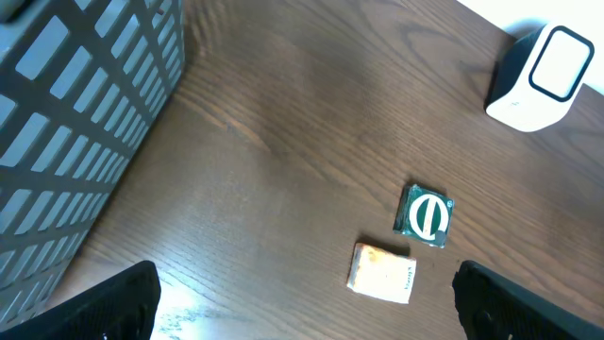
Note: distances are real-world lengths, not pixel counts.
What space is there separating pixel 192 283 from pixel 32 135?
229 millimetres

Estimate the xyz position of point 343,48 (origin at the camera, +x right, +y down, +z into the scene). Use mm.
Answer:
(52, -165, 414)

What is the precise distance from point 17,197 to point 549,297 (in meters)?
0.597

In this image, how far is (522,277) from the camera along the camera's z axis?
1.406 feet

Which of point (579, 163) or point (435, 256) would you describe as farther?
point (579, 163)

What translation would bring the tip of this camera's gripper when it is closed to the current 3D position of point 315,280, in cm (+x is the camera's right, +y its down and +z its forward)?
(1.4, 9.6, 26.7)

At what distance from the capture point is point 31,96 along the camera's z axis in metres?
0.137

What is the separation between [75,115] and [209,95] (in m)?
0.195

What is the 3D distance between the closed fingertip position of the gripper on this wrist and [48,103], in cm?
15.3

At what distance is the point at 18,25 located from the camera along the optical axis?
0.115 meters

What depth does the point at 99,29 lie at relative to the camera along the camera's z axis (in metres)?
0.161

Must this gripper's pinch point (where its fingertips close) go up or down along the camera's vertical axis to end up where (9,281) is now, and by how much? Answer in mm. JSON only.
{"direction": "down", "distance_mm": 39}

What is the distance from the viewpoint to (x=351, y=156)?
394 mm

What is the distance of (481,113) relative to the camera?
0.451m

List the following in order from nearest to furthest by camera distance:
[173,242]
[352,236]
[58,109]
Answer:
[58,109], [173,242], [352,236]

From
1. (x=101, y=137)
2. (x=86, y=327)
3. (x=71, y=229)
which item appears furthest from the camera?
(x=71, y=229)

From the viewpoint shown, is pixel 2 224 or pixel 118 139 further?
pixel 118 139

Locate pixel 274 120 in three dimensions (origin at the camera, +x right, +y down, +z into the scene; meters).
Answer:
(-0.038, -0.062, 0.378)

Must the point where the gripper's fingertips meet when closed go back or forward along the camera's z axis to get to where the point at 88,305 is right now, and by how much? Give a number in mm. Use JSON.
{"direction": "back", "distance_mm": 25}

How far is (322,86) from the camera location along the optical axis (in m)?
0.398

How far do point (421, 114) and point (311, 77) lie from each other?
0.162 metres

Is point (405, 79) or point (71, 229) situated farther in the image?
point (405, 79)

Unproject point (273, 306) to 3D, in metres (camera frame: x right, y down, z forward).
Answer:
(-0.036, 0.154, 0.347)

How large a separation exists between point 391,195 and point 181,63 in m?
0.294

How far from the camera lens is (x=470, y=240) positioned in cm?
41.8

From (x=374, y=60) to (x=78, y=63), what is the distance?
353 millimetres

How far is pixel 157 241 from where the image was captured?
329 millimetres
